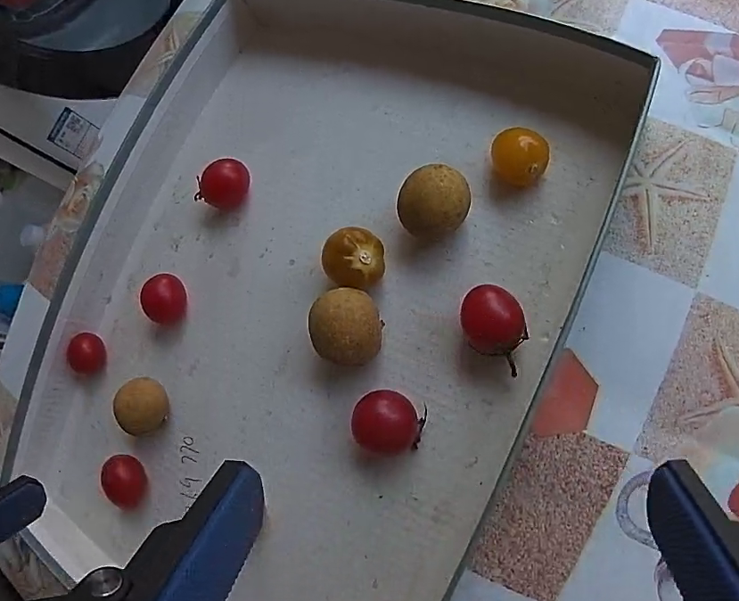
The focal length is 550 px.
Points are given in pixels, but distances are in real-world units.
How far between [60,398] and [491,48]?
26.1 centimetres

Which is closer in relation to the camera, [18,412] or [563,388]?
[563,388]

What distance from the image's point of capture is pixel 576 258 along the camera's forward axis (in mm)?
188

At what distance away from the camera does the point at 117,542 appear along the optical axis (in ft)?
0.744

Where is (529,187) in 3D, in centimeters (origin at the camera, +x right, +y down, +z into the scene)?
(6.0, -4.3, 19.9)

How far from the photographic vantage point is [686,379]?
16.7 centimetres

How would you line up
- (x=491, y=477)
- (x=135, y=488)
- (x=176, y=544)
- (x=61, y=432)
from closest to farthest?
(x=176, y=544)
(x=491, y=477)
(x=135, y=488)
(x=61, y=432)

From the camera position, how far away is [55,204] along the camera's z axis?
928 millimetres

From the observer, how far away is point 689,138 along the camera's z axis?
0.184 meters

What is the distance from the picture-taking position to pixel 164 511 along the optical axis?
0.219 metres

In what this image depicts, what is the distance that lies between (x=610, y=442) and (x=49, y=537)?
0.848ft

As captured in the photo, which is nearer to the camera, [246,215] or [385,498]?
[385,498]

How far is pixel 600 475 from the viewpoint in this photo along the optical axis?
171mm

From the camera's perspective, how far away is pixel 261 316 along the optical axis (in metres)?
0.222

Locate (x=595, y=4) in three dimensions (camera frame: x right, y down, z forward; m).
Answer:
(0.098, -0.138, 0.210)

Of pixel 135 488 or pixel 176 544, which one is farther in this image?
pixel 135 488

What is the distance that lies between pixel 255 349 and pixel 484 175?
0.114 metres

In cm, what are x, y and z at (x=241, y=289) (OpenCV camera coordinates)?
(-5.5, -0.5, 22.8)

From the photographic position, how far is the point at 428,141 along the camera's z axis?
0.216 m

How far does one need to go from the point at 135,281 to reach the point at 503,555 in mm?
206

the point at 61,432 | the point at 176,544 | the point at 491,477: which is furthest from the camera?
the point at 61,432

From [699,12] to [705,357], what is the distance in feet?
0.525

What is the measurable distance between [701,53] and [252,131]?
0.207m
